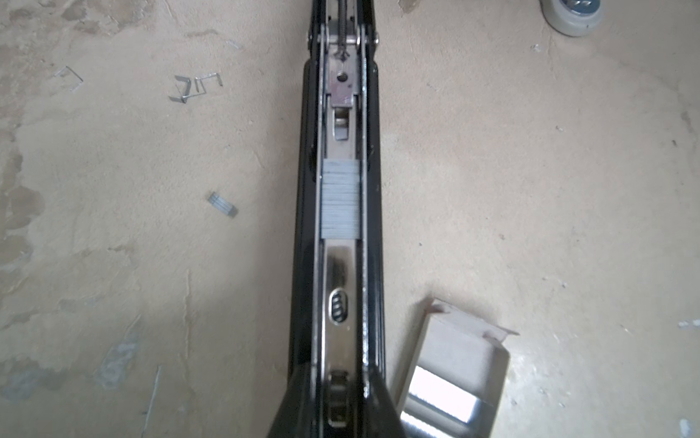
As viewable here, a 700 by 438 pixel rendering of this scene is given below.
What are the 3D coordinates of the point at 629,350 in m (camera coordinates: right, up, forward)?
(0.141, -0.062, 0.152)

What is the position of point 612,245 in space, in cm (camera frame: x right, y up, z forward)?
(14.4, -1.4, 16.5)

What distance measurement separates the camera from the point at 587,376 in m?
0.146

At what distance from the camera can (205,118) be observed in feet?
0.487

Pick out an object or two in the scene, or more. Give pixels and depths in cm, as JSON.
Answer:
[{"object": "white staple box", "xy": [451, 368], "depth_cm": 13.7}]

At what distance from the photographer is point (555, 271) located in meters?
0.157

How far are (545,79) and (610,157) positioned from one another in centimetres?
5.8

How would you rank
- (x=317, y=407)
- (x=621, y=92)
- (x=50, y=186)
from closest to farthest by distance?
(x=317, y=407) < (x=50, y=186) < (x=621, y=92)

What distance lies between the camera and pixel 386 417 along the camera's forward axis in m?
0.064

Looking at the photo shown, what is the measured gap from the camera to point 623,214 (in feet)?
0.559

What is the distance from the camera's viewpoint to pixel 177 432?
116 millimetres

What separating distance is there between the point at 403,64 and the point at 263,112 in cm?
8.8

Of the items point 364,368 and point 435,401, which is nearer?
point 364,368

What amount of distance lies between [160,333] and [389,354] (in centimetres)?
10.4

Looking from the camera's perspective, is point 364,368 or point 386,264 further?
point 386,264

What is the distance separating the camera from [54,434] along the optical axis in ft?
0.360

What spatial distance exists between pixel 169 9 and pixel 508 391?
26.2cm

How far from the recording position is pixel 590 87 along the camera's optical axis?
189mm
